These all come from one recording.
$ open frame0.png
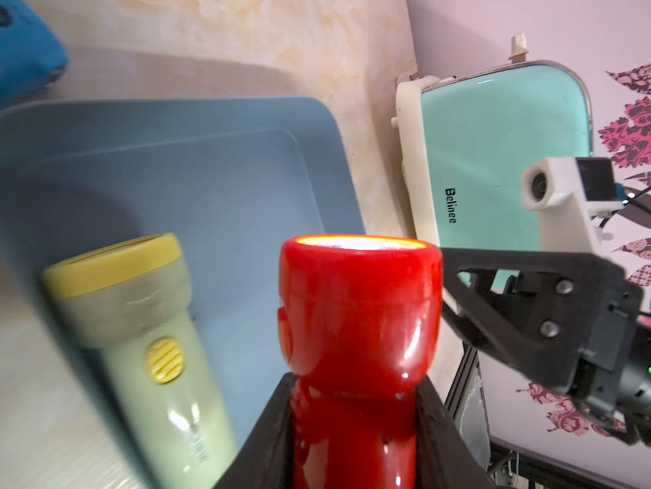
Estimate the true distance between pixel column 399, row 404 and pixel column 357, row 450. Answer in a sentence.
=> Measured in 3D, the distance from pixel column 399, row 404 to pixel column 357, row 450 is 1.4 cm.
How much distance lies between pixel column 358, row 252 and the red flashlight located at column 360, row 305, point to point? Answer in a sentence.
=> Pixel column 358, row 252 and the red flashlight located at column 360, row 305 are 1.1 cm apart.
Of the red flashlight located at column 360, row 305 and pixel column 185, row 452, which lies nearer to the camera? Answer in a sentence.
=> Out of the red flashlight located at column 360, row 305 and pixel column 185, row 452, closest to the camera is the red flashlight located at column 360, row 305.
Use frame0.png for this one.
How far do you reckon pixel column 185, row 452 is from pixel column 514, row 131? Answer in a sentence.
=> Pixel column 514, row 131 lies at a distance from pixel column 185, row 452 of about 35.3 cm.
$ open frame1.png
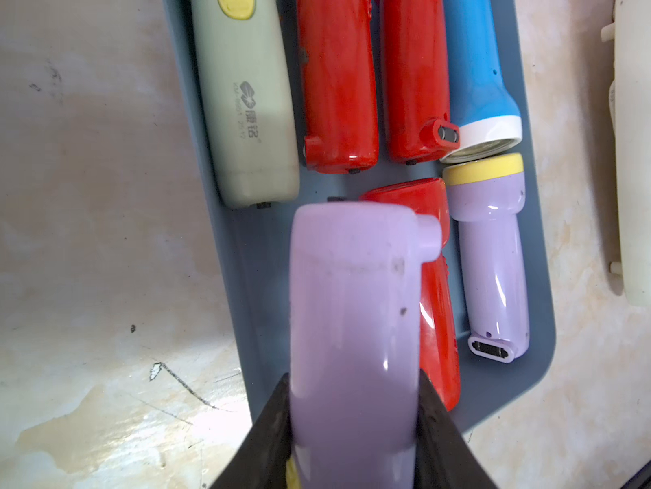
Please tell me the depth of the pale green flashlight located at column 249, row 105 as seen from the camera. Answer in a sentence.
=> The pale green flashlight located at column 249, row 105 lies at roughly 10.6 cm from the camera.
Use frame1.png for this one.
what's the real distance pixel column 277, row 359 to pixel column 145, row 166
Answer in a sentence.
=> The estimated distance from pixel column 145, row 166 to pixel column 277, row 359 is 10.8 cm.
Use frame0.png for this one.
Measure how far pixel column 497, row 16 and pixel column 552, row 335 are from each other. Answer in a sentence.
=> In the real scene, pixel column 497, row 16 and pixel column 552, row 335 are separated by 51.4 cm, point to point.
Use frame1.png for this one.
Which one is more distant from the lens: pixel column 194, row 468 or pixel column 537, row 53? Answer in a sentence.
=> Of pixel column 194, row 468 and pixel column 537, row 53, the more remote from the camera is pixel column 537, row 53.
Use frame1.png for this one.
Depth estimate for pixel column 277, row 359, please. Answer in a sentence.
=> Pixel column 277, row 359 is at a depth of 15.0 cm.
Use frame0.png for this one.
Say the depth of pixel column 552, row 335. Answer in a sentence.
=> The estimated depth of pixel column 552, row 335 from the camera is 12.7 cm.
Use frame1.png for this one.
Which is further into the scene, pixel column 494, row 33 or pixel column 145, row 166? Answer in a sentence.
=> Measured from the camera, the farther of pixel column 494, row 33 and pixel column 145, row 166 is pixel column 494, row 33.
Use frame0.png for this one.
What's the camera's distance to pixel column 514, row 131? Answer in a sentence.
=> The distance from the camera to pixel column 514, row 131 comes out to 26.6 cm.
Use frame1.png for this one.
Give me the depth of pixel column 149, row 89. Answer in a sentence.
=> The range from the camera to pixel column 149, row 89 is 12.9 cm.
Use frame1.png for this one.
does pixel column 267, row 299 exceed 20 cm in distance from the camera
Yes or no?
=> No.
